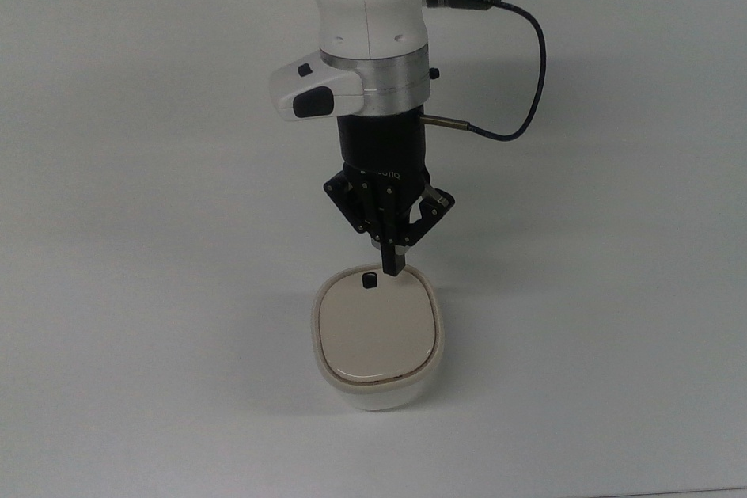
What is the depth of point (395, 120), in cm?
57.6
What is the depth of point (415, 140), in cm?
59.3
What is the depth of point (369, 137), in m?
0.576
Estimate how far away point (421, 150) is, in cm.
60.6
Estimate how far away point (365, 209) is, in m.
0.643
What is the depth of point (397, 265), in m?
0.675
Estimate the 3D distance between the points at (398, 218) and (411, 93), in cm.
12.9
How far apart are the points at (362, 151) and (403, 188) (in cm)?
5.5
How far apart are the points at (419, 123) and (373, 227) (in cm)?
11.8
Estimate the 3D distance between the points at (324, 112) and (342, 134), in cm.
4.2
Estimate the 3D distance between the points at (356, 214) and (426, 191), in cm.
8.2
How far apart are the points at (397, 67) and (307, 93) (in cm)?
7.2
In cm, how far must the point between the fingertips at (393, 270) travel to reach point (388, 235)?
5.1
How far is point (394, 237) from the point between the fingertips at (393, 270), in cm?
5.1
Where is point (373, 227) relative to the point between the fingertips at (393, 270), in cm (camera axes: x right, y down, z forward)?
-1.5, -4.3, -3.4
